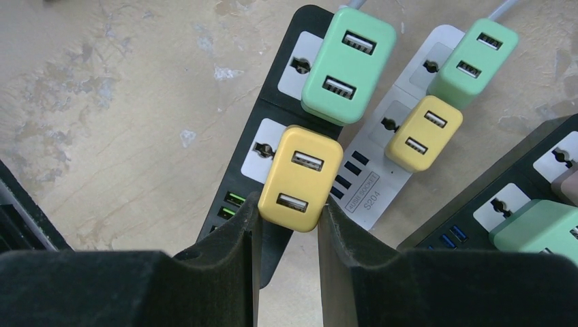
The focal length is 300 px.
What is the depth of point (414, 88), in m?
0.209
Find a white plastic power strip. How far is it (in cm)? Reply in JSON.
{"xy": [378, 178], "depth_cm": 21.4}
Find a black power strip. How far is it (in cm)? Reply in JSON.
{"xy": [275, 107], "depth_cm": 15.7}
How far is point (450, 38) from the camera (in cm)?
20.4
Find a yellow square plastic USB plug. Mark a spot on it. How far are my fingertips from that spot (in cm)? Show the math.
Where the fingertips would meet: at (291, 198), depth: about 15.0 cm
Yellow square plastic USB plug: at (302, 175), depth: about 11.7 cm
Ahead = object depth - fingertip depth = 11.7 - 15.0 = -3.3 cm
Right of the fingertips: about 0.5 cm
Down from the fingertips: about -1.2 cm
Straight-line distance = sqrt(ahead^2 + right^2 + down^2) = sqrt((-3.3)^2 + 0.5^2 + (-1.2)^2) = 3.5 cm
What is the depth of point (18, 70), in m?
0.335
